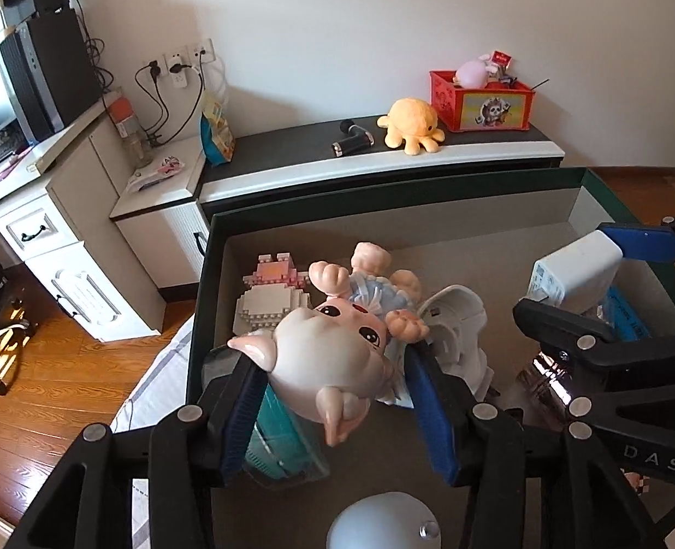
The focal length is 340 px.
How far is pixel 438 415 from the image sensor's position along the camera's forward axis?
3.11 inches

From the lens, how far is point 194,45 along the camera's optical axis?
0.842 metres

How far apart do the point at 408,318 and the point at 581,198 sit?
0.709 ft

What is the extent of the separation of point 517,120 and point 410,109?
447 mm

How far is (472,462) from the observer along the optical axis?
6.3cm

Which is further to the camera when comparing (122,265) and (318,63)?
(318,63)

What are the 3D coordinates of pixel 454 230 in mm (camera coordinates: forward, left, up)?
(227, -83, 31)

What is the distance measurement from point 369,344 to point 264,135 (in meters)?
1.154

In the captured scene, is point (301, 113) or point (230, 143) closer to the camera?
point (230, 143)

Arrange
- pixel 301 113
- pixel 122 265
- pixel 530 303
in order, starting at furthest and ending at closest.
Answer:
pixel 301 113 → pixel 122 265 → pixel 530 303

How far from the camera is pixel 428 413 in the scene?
3.39 inches

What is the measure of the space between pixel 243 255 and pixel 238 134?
108.2cm

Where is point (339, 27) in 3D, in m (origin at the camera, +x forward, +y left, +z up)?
(0.884, -0.010, 0.807)

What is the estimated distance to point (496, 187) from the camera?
20.4cm

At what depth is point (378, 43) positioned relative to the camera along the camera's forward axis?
94.0 cm

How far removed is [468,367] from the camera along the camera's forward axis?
0.130m

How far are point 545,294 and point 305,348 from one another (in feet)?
0.383

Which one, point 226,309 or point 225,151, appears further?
point 225,151

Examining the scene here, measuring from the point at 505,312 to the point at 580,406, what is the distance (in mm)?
125

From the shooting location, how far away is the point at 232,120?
107.4cm

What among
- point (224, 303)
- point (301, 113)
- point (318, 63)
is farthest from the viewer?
point (301, 113)

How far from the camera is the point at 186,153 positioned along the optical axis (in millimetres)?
973

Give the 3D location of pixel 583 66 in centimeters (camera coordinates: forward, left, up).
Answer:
(99.4, -112.6, 92.5)
